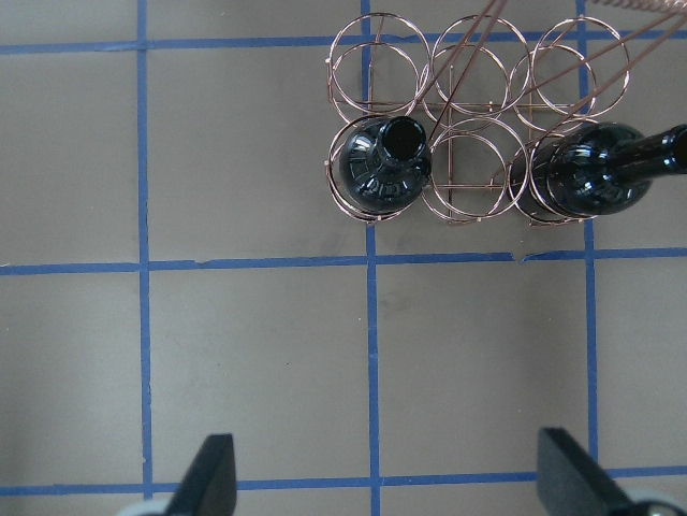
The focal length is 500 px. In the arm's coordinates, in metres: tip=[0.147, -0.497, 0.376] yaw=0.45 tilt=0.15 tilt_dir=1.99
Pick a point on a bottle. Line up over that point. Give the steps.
Bottle: pixel (399, 163)
Where the gripper would land: (357, 332)
Offset right in the picture ≈ 0.022 m
Offset up in the picture ≈ 0.121 m
Picture right, in the arm's axes = (cos(yaw), sin(yaw)) = (cos(0.45), sin(0.45)) = (0.900, 0.435)
Picture up, in the arm's axes = (-sin(yaw), cos(yaw)) = (-0.435, 0.900)
Move = offset right × picture right + offset up × picture up = 0.022 × (0.900, 0.435) + 0.121 × (-0.435, 0.900) = (-0.033, 0.118) m
Target = tip + move = (0.147, -0.497) + (-0.033, 0.118) = (0.114, -0.379) m
Length of the move = √((-0.033)² + 0.118²) = 0.123 m
Lined up before moving (within 0.02 m)? 0.123 ≥ 0.02, so no
